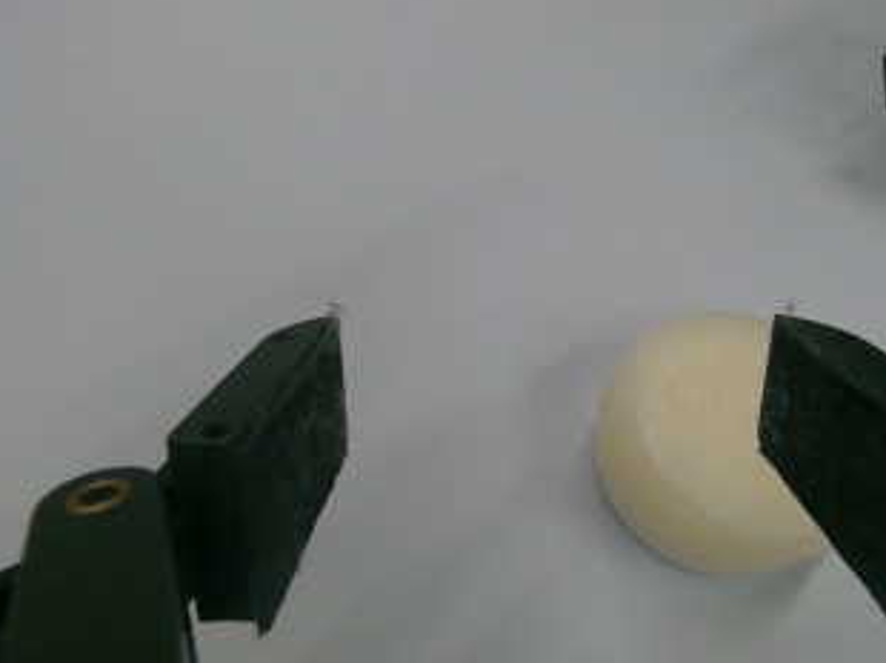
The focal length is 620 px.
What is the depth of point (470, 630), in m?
0.149
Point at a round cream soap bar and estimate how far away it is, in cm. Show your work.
Position in the image: (701, 498)
Edges: (666, 326), (729, 573)
Size in the image = √((729 - 666)² + (573 - 326)²) = 255 px
Real size ≈ 6.1 cm
Depth = focal length · real size / size in the image = 620 · 6.1 / 255 = 14.8 cm
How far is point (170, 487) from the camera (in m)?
0.069
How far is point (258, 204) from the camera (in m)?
0.228
